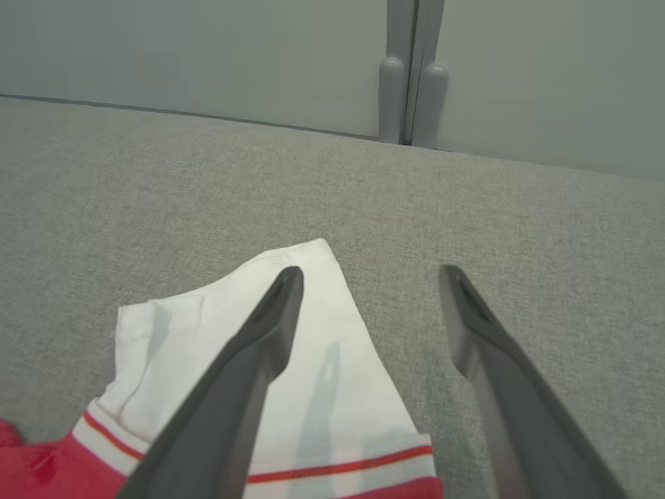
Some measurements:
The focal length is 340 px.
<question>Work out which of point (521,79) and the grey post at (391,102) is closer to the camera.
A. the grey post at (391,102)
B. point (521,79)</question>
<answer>B.</answer>
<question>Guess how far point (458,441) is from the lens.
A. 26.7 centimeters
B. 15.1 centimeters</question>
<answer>B.</answer>
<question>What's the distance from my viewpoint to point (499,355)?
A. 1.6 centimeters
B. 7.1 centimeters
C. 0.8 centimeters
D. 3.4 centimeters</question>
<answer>B.</answer>
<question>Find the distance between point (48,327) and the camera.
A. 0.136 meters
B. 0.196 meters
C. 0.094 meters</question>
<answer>B.</answer>
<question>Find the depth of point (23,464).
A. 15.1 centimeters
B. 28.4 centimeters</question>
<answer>A.</answer>
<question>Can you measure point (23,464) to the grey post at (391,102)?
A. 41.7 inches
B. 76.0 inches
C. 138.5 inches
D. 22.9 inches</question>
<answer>D.</answer>
